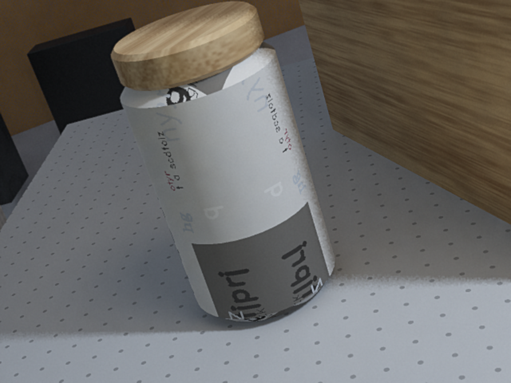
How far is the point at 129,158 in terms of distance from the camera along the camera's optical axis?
1.921ft

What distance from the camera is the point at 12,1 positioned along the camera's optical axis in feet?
12.030

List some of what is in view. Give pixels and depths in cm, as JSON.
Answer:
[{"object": "jar", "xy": [226, 159], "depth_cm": 31.9}]

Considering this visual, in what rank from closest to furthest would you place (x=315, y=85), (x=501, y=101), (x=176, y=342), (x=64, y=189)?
(x=501, y=101), (x=176, y=342), (x=64, y=189), (x=315, y=85)

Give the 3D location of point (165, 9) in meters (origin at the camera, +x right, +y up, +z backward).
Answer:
(-0.423, 0.855, -3.888)

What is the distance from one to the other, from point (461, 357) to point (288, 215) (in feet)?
0.287

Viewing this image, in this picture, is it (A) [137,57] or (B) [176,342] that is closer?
(A) [137,57]

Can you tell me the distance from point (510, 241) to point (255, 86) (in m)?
0.133

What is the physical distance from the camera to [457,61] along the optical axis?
353mm

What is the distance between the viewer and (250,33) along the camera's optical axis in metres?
0.316

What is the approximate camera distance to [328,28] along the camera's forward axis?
46.6 centimetres

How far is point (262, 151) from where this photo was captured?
12.72 inches

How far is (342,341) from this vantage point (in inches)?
12.93

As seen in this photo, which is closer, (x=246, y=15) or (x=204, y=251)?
(x=246, y=15)

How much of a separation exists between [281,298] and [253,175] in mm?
57

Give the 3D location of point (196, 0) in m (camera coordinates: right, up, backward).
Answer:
(-0.282, 0.907, -3.918)

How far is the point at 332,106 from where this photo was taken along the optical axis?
0.510 metres

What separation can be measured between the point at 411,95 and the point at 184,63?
144 mm
